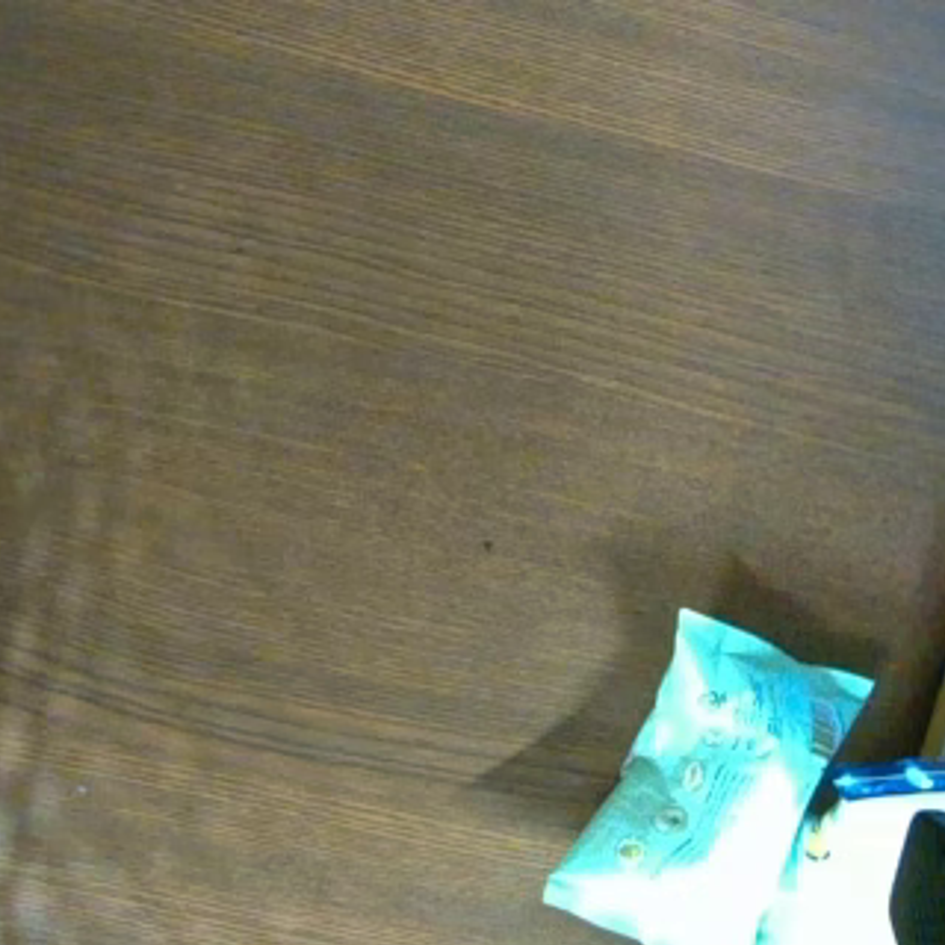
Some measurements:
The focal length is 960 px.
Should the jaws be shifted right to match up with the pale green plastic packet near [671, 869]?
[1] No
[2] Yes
2
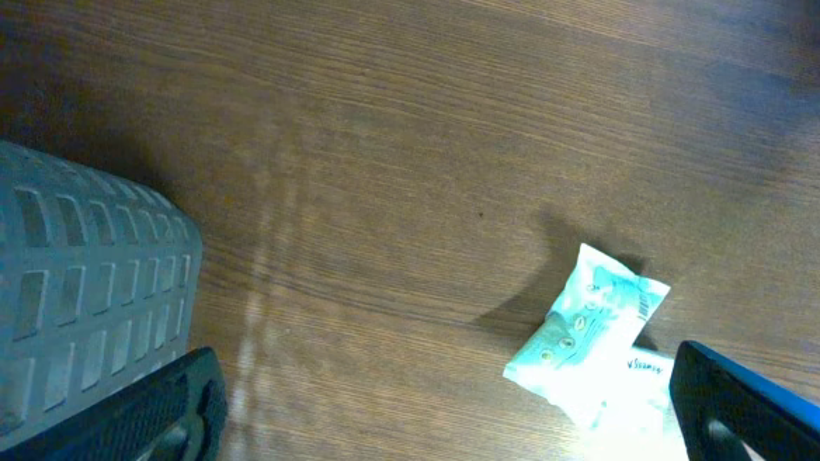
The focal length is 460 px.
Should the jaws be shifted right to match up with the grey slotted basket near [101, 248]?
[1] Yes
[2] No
2
